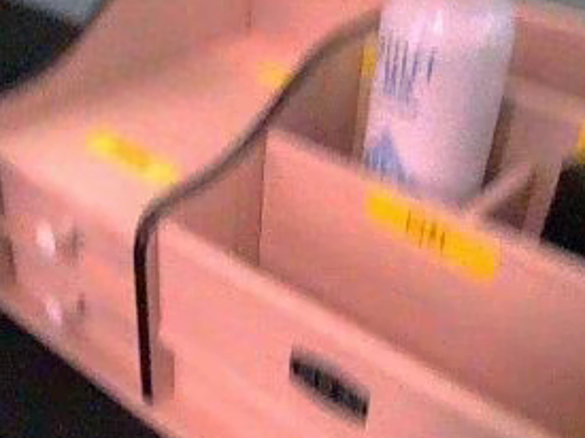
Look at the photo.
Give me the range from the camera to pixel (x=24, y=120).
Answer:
14.2 inches
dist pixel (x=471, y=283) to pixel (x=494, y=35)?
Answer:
3.1 inches
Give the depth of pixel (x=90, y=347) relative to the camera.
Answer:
14.1 inches
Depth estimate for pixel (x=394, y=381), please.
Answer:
9.4 inches
